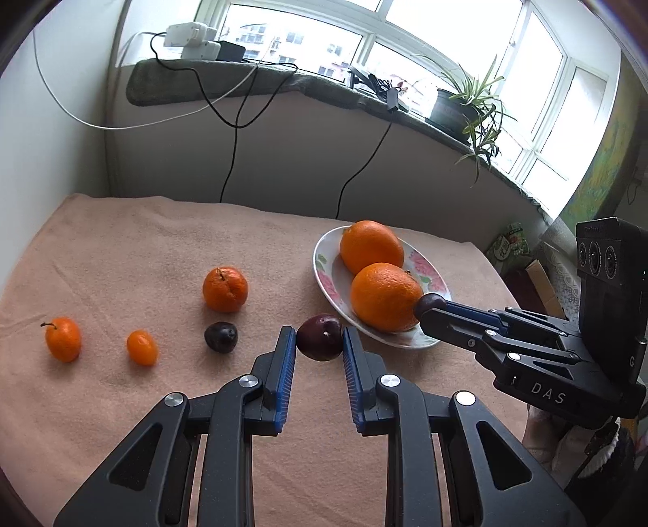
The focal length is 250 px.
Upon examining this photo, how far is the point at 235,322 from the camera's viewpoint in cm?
20.9

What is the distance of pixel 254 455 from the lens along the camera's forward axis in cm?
13.3

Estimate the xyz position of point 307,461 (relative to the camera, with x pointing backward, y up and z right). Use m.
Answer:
(-0.140, -0.137, -0.009)

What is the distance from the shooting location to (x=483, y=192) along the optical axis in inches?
23.39

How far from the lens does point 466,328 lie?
0.13 metres

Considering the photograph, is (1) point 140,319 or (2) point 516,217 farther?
(2) point 516,217

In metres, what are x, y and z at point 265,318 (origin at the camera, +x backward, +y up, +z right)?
(-0.221, -0.044, -0.050)

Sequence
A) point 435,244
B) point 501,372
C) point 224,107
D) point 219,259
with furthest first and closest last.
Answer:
point 435,244 > point 224,107 > point 219,259 > point 501,372

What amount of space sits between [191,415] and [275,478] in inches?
4.50

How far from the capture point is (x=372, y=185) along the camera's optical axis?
0.51 m

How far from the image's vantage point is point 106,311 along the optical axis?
0.16 metres

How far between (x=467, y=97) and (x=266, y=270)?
61.0cm

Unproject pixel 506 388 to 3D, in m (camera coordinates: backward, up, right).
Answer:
(-0.087, -0.058, 0.092)

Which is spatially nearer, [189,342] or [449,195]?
[189,342]

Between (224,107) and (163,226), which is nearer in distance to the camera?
(163,226)

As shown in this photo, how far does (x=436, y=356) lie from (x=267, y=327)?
7.36 inches

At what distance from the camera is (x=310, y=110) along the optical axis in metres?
0.37

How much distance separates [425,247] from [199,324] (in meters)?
0.38

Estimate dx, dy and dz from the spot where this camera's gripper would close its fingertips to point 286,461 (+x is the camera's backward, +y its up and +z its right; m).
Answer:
(-0.006, -0.099, -0.023)

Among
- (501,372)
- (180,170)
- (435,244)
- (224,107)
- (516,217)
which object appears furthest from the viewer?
(516,217)

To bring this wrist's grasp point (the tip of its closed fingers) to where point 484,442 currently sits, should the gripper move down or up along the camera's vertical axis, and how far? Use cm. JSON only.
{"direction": "down", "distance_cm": 1.8}

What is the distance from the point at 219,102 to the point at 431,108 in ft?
1.80

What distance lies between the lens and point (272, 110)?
13.77 inches

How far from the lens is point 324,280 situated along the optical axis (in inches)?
9.58

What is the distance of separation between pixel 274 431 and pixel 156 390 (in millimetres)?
135

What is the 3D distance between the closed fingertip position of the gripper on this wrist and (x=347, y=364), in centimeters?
3.5

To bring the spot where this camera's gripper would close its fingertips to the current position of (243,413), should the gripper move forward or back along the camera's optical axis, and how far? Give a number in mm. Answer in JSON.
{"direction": "back", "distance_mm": 64}
